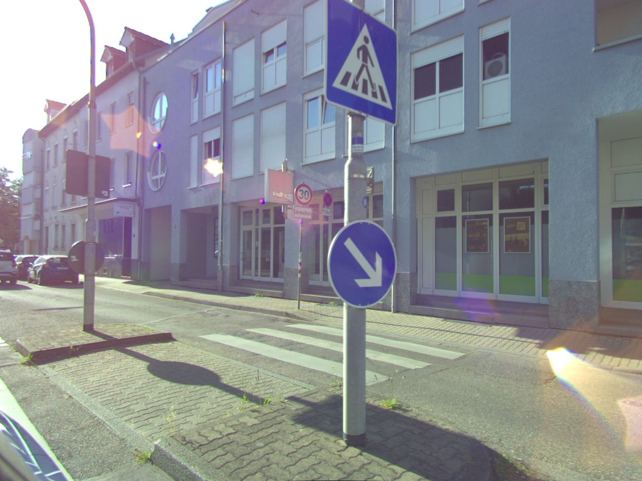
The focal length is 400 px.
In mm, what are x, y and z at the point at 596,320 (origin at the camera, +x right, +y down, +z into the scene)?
(5028, 1417, 7118)

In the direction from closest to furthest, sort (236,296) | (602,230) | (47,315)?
1. (602,230)
2. (236,296)
3. (47,315)

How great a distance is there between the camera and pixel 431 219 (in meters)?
11.3

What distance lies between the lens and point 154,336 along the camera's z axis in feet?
38.5

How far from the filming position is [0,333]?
486 inches

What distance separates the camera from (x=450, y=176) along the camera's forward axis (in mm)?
9259

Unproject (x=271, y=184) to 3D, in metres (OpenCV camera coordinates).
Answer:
(-1.72, -1.91, 13.98)

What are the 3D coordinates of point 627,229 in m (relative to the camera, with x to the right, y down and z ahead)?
(6.59, -0.24, 8.33)

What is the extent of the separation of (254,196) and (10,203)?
284ft

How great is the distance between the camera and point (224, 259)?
15.7 metres

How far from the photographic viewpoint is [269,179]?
46.1 feet

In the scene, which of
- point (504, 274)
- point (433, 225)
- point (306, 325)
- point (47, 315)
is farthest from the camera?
point (47, 315)

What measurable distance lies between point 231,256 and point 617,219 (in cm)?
1217

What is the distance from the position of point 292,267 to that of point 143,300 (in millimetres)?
11571

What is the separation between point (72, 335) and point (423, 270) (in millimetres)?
10286

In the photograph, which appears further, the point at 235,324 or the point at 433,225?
the point at 235,324

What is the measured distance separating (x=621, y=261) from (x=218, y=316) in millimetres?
12687

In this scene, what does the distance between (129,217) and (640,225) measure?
2193cm

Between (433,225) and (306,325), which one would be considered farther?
(306,325)

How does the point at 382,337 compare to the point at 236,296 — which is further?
the point at 236,296

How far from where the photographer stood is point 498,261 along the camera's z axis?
32.4ft

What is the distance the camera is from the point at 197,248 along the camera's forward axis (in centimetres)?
2364

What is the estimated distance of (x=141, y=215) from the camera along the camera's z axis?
20947mm
